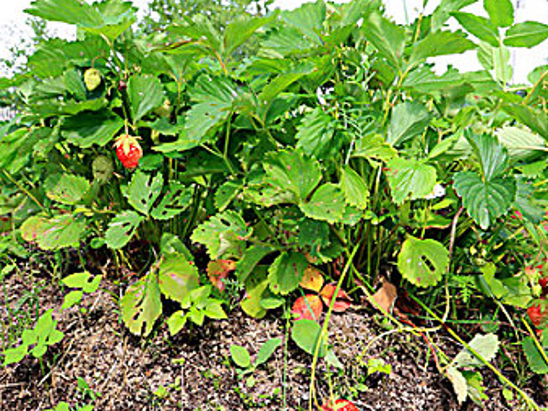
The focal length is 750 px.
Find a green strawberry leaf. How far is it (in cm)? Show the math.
Position in the image: (141, 304)
Edge pixels: (135, 333), (153, 270)
Span in the image = √((153 - 135)² + (333 - 270)²) = 66 px
True span ≈ 5.5 cm
Depth = focal length · true span / span in the image = 750 · 5.5 / 66 = 62.5 cm
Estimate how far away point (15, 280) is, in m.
0.73
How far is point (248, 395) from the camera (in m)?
0.60
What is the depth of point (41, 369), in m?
0.65
